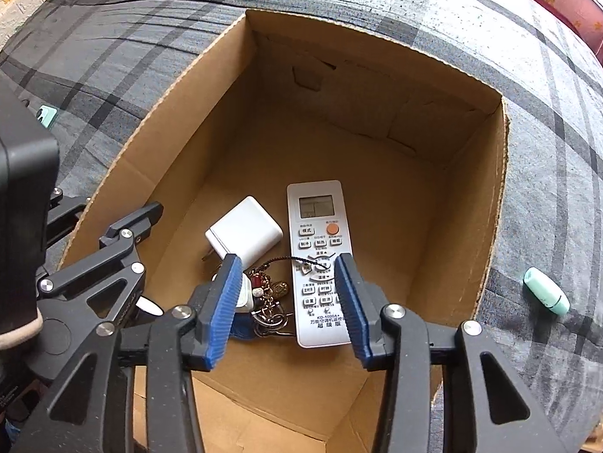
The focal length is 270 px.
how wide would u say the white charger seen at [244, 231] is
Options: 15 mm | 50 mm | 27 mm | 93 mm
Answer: 50 mm
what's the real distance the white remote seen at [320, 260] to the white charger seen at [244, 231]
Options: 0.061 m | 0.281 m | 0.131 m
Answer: 0.061 m
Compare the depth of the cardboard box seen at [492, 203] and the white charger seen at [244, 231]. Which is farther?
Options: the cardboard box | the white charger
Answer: the white charger
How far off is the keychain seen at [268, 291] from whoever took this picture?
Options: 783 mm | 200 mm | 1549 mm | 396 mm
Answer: 200 mm
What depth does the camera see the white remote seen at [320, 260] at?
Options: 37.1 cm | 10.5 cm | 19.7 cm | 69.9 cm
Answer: 19.7 cm
